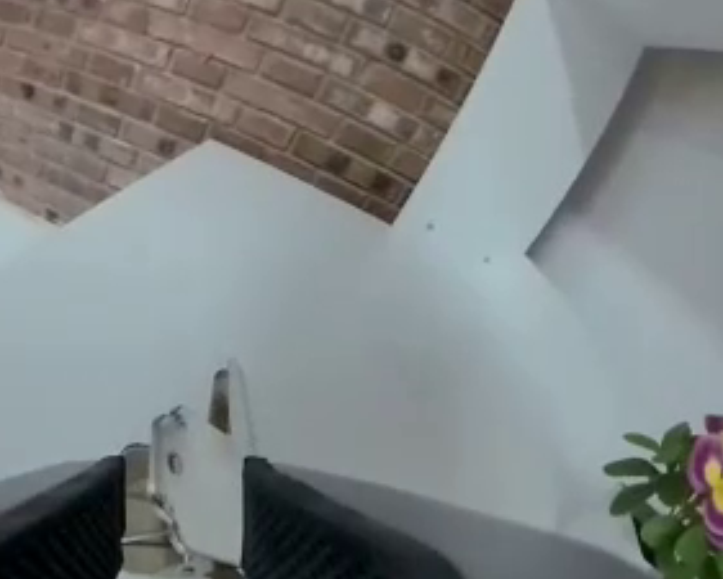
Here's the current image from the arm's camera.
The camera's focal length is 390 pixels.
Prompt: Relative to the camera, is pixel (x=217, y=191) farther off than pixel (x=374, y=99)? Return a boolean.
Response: false

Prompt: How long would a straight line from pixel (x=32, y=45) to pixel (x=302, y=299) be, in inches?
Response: 33.9 inches

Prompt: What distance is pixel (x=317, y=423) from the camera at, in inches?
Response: 9.1 inches

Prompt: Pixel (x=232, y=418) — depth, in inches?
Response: 7.1 inches

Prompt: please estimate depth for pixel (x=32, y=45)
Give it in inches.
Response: 21.5 inches

